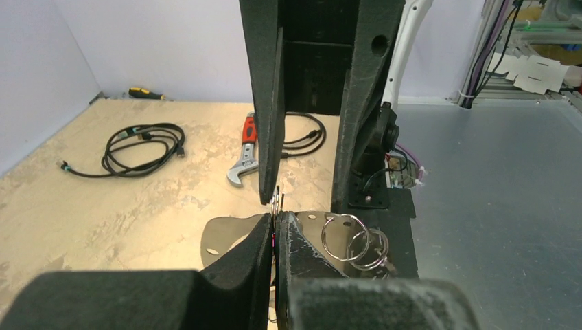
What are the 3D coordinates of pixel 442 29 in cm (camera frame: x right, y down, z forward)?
(32.6, -30.5, 64.9)

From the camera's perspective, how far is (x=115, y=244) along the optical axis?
1.572 ft

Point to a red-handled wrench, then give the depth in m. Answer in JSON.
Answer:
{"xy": [243, 155], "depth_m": 0.616}

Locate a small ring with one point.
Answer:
(276,203)

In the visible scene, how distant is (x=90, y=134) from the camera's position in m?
0.719

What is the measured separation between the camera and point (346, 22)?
15.4cm

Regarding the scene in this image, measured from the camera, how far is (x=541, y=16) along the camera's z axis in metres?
1.166

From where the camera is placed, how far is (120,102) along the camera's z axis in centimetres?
83.1

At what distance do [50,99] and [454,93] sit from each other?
1.028m

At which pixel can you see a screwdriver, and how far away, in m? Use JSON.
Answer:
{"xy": [146, 93], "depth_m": 0.862}

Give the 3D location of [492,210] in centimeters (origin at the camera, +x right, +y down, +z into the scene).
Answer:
(33.1, 7.2, 49.1)

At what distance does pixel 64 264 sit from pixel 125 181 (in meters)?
0.183

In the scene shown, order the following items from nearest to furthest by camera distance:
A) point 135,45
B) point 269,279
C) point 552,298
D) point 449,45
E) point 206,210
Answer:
point 269,279, point 552,298, point 206,210, point 449,45, point 135,45

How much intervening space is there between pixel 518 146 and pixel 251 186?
1.826ft

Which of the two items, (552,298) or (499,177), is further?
(499,177)

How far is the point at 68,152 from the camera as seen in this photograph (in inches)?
26.20

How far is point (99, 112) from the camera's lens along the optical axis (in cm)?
79.7

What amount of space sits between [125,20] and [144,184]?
457 mm

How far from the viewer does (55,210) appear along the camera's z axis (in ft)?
1.768

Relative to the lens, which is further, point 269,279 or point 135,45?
point 135,45

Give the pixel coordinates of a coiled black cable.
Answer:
(140, 147)
